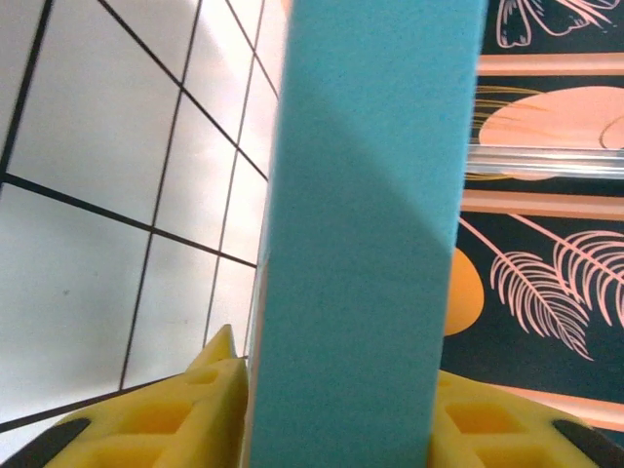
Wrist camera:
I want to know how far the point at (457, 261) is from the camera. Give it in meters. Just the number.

0.729

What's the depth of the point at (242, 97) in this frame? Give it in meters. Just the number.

0.358

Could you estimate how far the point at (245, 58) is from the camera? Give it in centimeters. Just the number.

35.7

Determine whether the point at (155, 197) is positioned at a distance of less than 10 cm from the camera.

No.

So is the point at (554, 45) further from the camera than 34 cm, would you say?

Yes.

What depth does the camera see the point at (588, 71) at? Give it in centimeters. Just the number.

48.7

